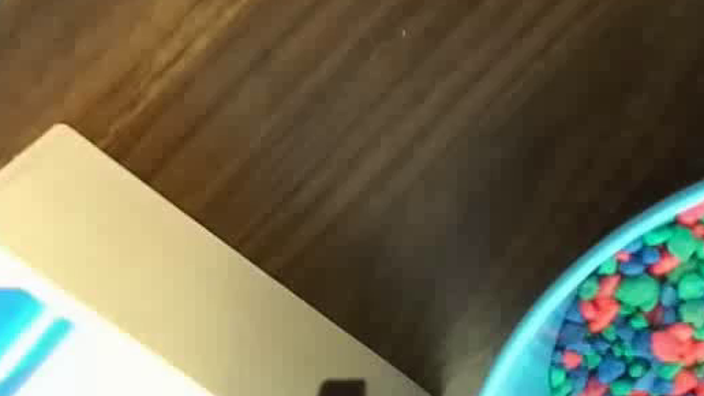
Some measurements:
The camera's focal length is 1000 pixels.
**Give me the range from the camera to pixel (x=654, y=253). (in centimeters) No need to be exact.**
25 centimeters

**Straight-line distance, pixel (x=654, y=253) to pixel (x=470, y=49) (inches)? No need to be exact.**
3 inches

